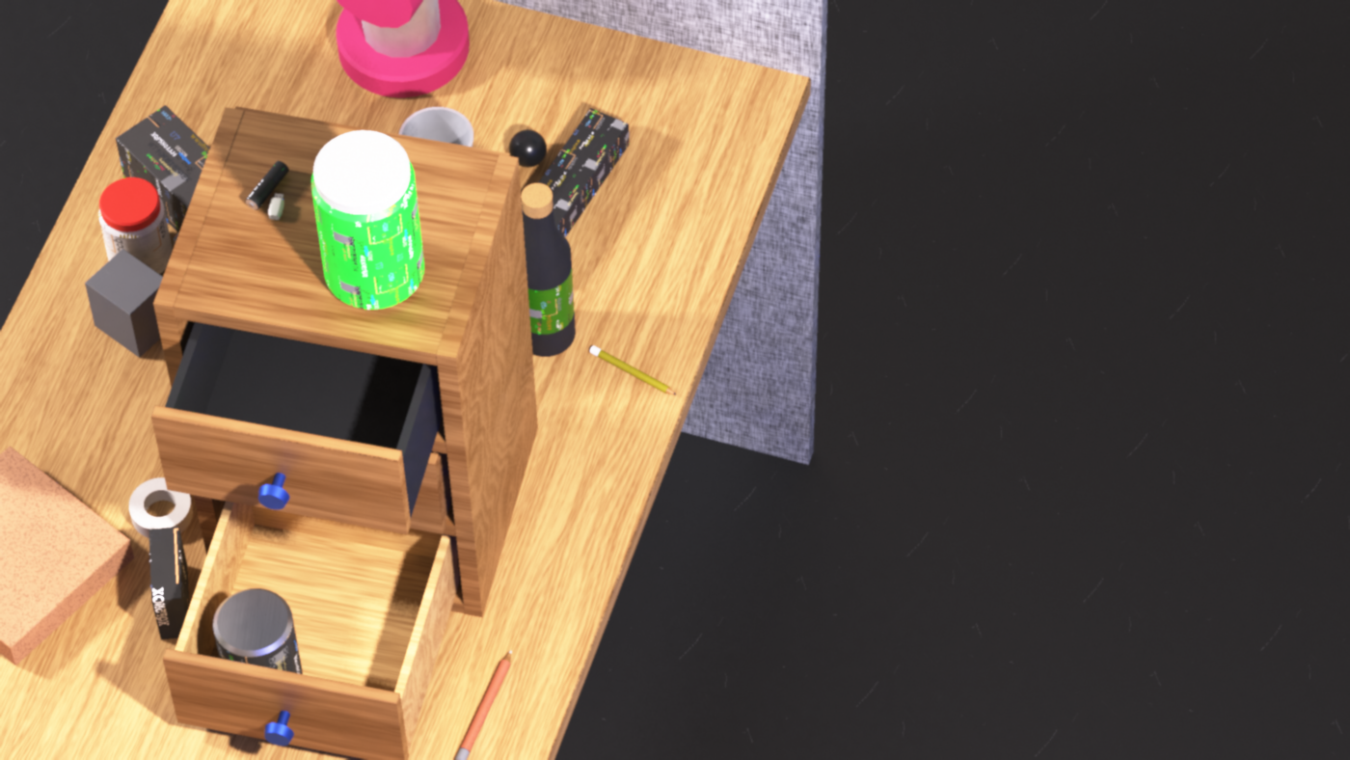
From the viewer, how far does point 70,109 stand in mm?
5092

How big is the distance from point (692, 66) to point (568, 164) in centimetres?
20.8

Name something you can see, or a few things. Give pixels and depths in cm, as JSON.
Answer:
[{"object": "jar", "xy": [135, 222], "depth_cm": 393.2}, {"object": "box", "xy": [169, 581], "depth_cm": 372.3}]

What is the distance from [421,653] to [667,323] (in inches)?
19.70

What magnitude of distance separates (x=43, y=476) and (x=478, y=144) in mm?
600

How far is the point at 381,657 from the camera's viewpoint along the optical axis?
12.252 ft

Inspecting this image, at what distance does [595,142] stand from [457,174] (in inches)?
21.45

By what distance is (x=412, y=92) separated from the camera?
4132 mm

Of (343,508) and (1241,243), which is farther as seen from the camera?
(1241,243)

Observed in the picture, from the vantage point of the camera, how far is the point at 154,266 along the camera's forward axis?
157.28 inches

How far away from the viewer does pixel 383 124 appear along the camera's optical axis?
412.3 centimetres

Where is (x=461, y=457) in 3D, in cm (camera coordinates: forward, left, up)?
(355.0, 19.4, -7.0)

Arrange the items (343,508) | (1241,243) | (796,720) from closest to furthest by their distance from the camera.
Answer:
1. (343,508)
2. (796,720)
3. (1241,243)

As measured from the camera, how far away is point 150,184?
395.8 cm

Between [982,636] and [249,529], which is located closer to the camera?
[249,529]

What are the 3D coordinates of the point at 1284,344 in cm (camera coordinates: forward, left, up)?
(486.0, -75.7, 4.4)

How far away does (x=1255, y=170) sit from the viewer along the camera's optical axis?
16.447ft

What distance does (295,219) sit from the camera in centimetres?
350.4
